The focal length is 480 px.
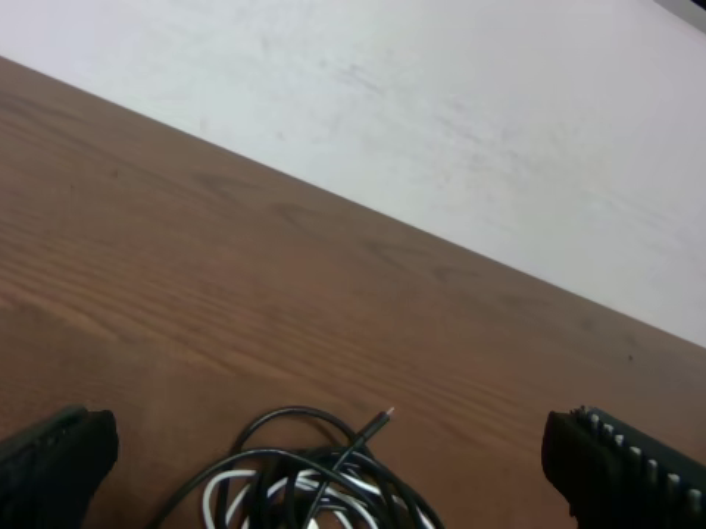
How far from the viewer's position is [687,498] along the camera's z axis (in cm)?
6.3

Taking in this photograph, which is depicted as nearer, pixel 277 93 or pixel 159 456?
pixel 159 456

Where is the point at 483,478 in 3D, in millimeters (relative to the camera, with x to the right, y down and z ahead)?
(92, 152, 341)

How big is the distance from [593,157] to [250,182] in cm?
43.3

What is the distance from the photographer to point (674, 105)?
1.952ft

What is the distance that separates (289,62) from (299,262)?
0.240m

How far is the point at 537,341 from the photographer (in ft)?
1.815

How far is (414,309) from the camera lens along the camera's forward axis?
19.05 inches

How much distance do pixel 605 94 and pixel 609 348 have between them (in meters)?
0.318

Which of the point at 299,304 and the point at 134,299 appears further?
the point at 299,304

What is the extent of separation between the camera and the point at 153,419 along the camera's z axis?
0.260m

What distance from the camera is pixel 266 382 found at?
0.319m

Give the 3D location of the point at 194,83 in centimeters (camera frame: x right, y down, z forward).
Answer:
(-18.1, -20.7, 53.7)

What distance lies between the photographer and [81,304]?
0.297 metres

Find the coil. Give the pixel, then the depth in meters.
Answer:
(300, 478), 0.253 meters

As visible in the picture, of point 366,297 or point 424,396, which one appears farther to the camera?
point 366,297

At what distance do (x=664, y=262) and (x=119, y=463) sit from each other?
0.755 m

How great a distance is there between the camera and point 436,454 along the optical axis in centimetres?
33.8
